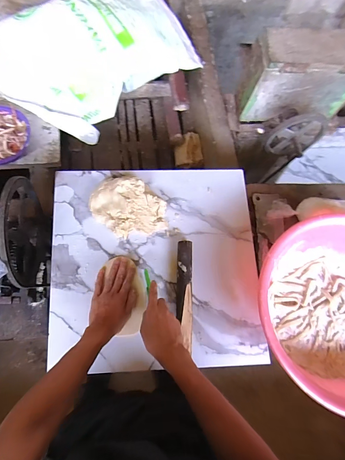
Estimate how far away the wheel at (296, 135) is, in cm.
100.3
